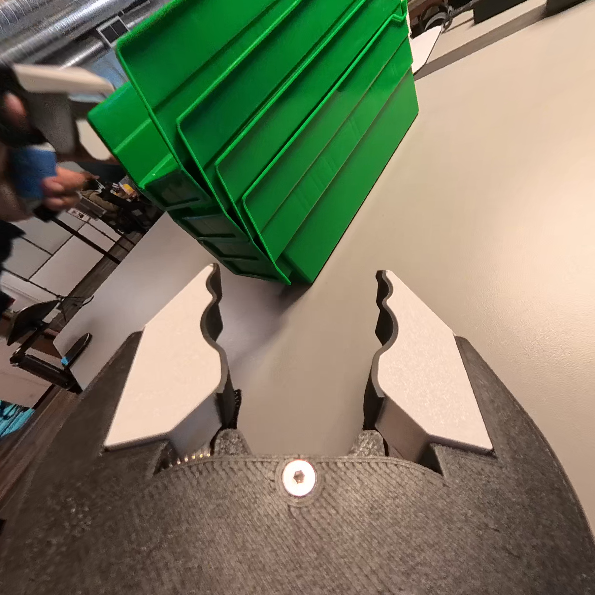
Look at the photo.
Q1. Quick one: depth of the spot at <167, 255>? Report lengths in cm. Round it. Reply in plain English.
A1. It's 57 cm away.

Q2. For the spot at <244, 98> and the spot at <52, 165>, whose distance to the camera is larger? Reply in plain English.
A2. I'd go with the spot at <52, 165>.

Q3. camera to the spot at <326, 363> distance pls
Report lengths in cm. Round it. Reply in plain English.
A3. Roughly 19 cm.

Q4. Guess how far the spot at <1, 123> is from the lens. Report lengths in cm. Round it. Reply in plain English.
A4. 23 cm or so.

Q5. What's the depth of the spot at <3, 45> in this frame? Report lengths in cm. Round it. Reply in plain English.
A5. The spot at <3, 45> sits about 367 cm away.

